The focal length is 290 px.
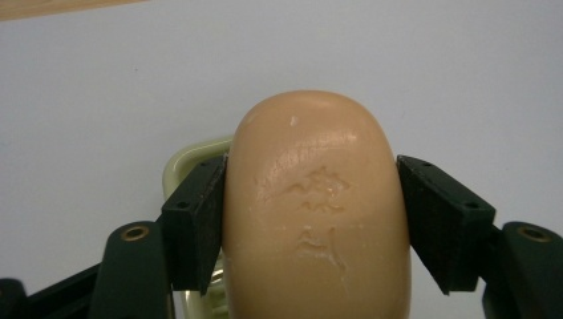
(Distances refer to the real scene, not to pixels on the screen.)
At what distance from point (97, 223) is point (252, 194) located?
0.456 ft

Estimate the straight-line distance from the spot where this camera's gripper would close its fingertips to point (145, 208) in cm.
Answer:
11.4

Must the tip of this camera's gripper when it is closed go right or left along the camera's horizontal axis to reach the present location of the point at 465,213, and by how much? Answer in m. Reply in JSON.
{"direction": "right", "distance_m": 0.033}

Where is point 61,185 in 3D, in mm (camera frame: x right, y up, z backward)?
(-138, -16, -180)

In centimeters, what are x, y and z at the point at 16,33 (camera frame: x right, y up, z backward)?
(-22.2, 10.5, -24.0)

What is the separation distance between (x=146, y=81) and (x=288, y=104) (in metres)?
0.178

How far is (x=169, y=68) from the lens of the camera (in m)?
0.232

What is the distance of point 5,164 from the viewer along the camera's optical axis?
0.184 meters

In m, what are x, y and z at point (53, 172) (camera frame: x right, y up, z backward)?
(-0.146, -0.008, -0.183)

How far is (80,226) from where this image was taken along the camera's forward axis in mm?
168

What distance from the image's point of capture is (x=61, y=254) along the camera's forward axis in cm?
16.0

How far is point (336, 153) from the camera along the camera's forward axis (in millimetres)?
80

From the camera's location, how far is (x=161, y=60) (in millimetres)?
236

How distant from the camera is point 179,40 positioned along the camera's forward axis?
9.77 inches

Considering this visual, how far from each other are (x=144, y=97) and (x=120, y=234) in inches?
6.97

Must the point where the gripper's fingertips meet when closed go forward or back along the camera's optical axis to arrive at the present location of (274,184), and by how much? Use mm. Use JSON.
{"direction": "back", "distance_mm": 35}

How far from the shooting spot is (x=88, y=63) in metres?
0.230

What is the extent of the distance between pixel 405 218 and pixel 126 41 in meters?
0.259

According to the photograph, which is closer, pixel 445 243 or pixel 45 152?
pixel 445 243

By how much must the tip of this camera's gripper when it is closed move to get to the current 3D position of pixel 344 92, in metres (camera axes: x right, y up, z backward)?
(0.041, 0.061, -0.117)

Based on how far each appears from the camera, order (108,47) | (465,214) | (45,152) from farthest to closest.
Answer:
(108,47) > (45,152) > (465,214)

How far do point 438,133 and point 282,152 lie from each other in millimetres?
182

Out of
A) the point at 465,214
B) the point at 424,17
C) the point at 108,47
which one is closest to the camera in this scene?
the point at 465,214

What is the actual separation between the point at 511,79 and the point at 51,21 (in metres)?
0.406

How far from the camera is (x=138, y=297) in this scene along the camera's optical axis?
4.9 centimetres

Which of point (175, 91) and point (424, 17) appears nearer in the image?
point (175, 91)

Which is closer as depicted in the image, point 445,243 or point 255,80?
point 445,243
